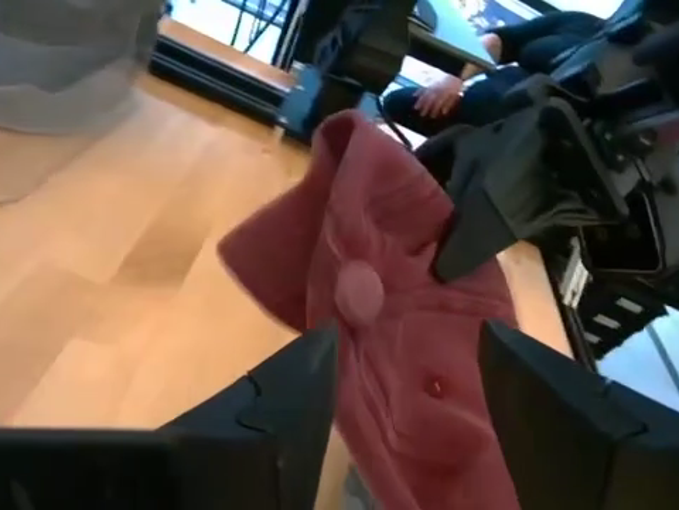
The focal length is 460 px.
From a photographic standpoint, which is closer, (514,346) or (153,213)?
(514,346)

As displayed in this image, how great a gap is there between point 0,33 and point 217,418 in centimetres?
44.9

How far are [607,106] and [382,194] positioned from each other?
99mm

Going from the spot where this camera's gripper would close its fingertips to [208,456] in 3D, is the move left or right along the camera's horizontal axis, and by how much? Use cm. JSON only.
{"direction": "left", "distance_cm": 2.5}

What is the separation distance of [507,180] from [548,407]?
5.12 inches

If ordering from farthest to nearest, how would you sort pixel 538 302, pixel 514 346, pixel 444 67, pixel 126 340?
pixel 444 67
pixel 538 302
pixel 126 340
pixel 514 346

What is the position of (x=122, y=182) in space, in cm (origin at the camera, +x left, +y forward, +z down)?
(19.6, 41.9, -6.6)

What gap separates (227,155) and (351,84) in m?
0.169

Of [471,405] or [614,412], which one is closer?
[614,412]

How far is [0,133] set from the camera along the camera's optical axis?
1.299 feet

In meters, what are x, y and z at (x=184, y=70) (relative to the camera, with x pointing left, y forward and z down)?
(0.187, 0.560, -0.223)

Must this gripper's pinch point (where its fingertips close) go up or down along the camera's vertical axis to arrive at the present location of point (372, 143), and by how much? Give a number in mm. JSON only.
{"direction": "up", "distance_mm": 59}

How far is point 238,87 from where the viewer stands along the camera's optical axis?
58.9 cm

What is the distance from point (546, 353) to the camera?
0.262 ft

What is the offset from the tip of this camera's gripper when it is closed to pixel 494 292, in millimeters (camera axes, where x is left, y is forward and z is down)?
(-48, 72, -5)

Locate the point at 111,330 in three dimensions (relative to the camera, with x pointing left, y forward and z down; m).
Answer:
(0.157, 0.318, 0.052)

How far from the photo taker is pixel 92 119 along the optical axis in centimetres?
43.5

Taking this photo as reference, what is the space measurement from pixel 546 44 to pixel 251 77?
112.7 cm

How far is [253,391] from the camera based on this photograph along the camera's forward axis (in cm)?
6.9

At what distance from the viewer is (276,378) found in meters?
0.074

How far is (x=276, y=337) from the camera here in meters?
0.371

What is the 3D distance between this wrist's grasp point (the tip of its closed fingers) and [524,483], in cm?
4.2

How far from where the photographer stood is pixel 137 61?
0.442 m

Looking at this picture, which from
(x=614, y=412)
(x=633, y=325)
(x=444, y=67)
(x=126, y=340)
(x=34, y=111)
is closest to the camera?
(x=614, y=412)

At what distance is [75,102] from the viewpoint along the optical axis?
0.402 m

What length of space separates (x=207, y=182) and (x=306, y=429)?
42.1cm
